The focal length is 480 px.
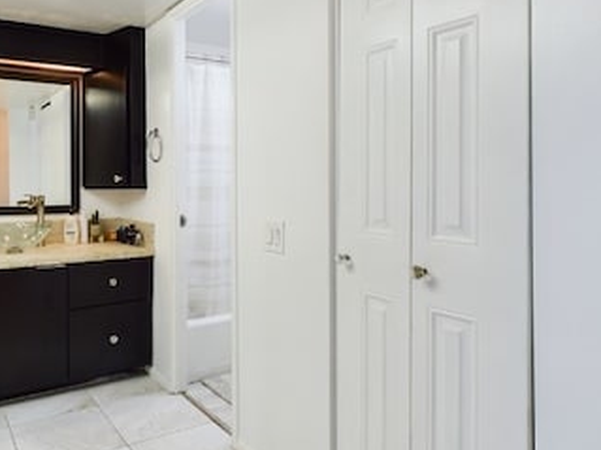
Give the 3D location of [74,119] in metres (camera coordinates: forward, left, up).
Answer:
(3.20, 1.68, 0.78)

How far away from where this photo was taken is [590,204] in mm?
1237

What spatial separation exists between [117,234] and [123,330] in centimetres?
73

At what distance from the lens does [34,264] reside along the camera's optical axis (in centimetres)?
257

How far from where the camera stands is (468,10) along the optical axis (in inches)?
55.4

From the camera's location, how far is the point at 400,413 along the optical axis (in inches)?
66.3

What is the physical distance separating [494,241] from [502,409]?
433 millimetres

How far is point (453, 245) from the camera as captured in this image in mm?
1500

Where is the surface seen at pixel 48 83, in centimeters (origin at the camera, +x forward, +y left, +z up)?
(302, 180, 101)

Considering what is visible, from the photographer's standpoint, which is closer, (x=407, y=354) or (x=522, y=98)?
(x=522, y=98)

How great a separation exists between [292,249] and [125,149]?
163 centimetres

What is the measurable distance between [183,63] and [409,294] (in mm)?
1983

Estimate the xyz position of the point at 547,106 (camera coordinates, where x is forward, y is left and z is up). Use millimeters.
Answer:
(1282, -557, 292)

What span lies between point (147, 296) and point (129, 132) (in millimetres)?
1117

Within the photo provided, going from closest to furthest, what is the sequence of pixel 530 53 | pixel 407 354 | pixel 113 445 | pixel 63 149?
pixel 530 53 < pixel 407 354 < pixel 113 445 < pixel 63 149

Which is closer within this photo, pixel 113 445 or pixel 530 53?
pixel 530 53

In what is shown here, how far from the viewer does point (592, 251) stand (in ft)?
4.08

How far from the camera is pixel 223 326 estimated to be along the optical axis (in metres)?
3.34

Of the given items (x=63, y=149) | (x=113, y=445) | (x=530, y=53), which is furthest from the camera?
(x=63, y=149)

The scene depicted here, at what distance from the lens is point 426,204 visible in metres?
1.55

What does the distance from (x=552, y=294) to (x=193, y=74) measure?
271 cm

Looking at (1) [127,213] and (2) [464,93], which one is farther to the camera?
(1) [127,213]

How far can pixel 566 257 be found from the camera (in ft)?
4.22
